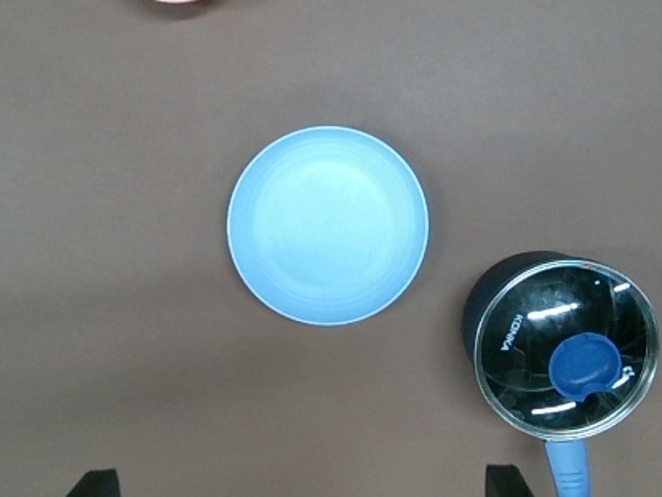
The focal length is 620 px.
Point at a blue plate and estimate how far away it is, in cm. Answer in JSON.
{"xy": [328, 227], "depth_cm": 63.0}
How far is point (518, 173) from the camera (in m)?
0.630
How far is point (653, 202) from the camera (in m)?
0.633
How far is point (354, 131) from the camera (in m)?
0.608
